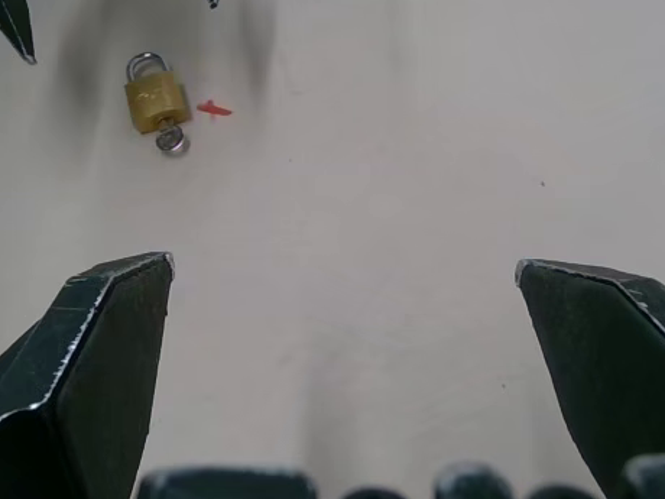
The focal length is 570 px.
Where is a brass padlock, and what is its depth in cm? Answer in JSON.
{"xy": [159, 107], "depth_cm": 24.2}
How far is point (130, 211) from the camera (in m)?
0.227
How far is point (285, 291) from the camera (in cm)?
20.7
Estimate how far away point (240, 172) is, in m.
0.234
